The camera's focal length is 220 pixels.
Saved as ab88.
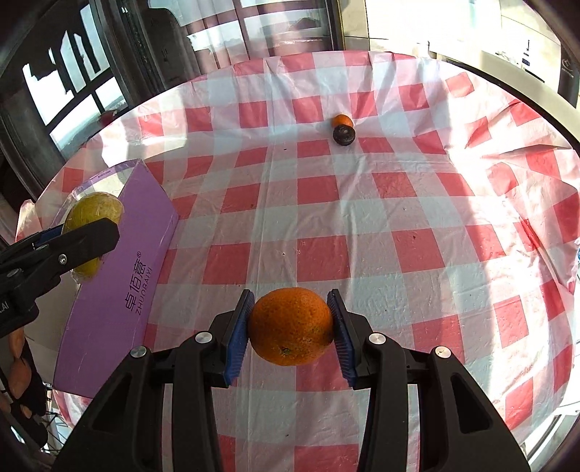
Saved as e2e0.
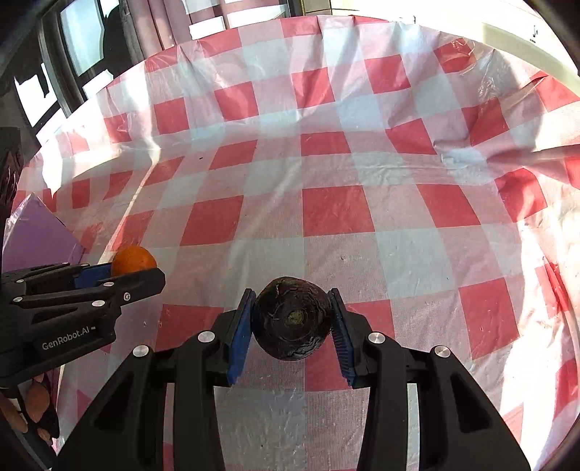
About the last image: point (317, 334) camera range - 10 cm.
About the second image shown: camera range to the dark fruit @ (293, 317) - 10 cm.
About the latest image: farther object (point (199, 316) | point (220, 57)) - Point (220, 57).
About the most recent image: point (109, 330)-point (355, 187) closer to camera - Point (109, 330).
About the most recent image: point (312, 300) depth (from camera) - 10 cm.
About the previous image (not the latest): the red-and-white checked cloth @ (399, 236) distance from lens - 24 cm.
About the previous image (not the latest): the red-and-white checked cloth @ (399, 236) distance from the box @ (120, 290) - 32 cm.
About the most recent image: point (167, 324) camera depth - 14 cm.
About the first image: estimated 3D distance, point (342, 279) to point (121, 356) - 26 cm.
